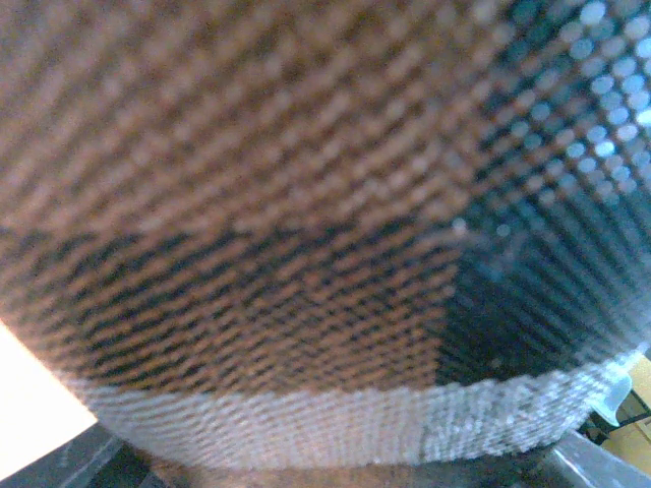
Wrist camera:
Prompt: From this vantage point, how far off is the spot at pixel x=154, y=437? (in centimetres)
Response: 6.1 centimetres.

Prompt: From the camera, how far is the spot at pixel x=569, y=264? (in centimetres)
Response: 4.9 centimetres.

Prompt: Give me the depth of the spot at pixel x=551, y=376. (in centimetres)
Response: 5.6 centimetres.

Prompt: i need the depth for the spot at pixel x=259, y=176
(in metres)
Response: 0.044 metres.

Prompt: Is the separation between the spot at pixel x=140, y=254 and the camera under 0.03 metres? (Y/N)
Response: N.

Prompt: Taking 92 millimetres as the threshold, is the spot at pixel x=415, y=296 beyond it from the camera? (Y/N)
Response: N.

